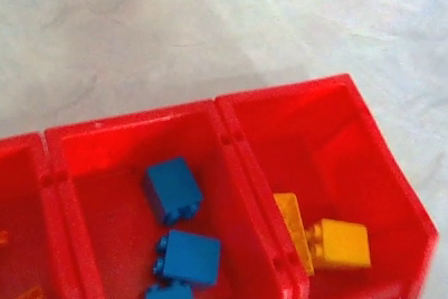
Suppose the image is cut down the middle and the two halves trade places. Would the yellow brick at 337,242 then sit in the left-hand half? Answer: Yes
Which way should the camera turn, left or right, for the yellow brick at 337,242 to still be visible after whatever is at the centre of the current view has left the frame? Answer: Right
